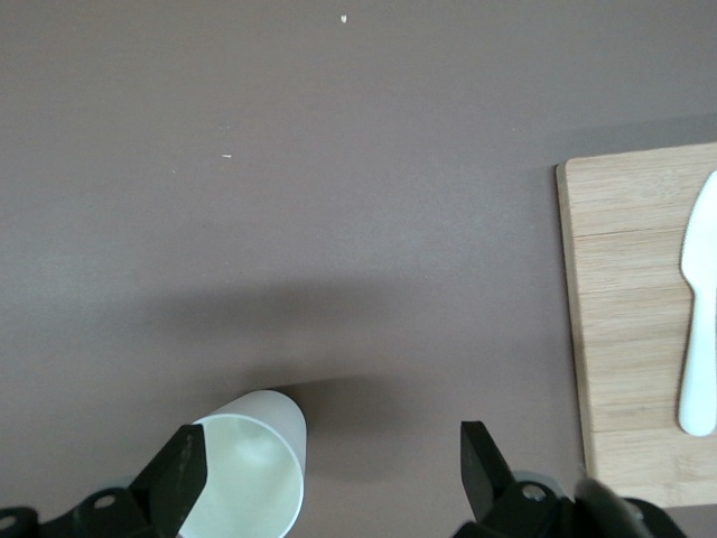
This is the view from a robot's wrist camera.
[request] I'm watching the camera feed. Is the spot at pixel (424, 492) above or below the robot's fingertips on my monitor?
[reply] In the image, the spot at pixel (424, 492) is below the robot's fingertips.
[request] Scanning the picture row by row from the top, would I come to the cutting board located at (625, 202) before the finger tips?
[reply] Yes.
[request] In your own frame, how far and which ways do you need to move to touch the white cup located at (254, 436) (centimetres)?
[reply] 6.2 centimeters left, 7.2 centimeters down and 13.2 centimeters forward, relative to the hand.
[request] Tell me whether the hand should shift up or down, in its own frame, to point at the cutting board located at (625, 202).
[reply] To aim directly at the cutting board located at (625, 202), the end effector must shift, in its own frame, up.
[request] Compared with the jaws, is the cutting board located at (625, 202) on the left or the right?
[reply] Right, judging by the image.
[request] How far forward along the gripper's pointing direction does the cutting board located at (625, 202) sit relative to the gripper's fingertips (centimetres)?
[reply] Roughly 13.1 centimeters.
